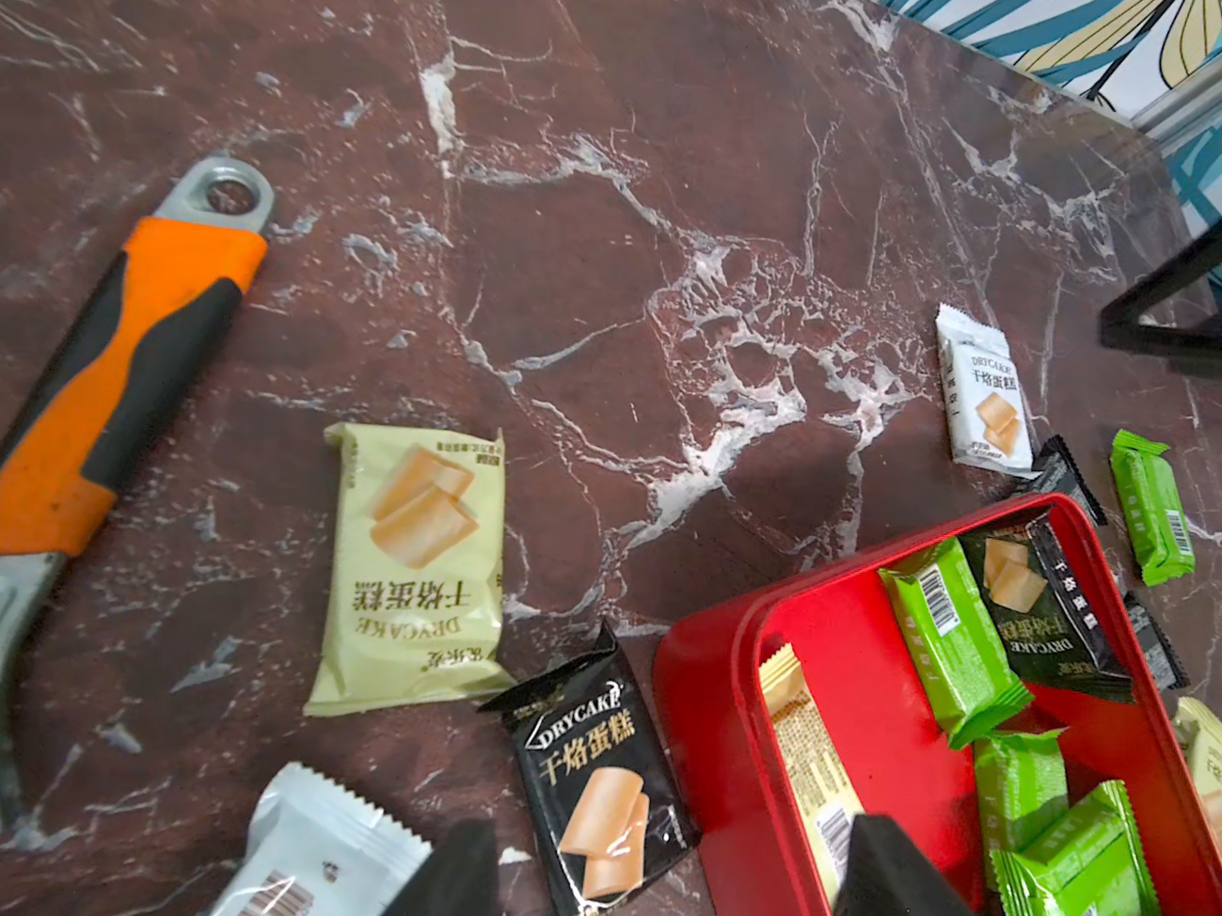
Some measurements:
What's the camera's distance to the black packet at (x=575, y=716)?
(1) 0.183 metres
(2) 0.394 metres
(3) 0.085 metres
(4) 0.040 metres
1

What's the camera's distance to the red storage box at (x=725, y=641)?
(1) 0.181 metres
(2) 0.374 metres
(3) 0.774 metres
1

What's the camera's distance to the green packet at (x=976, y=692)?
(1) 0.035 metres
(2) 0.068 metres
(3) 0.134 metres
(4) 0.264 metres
4

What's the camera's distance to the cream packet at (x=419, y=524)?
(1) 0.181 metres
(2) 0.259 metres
1

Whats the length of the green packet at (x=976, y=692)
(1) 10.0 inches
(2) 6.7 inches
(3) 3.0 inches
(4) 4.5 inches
3

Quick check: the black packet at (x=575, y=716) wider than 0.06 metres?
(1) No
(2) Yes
1

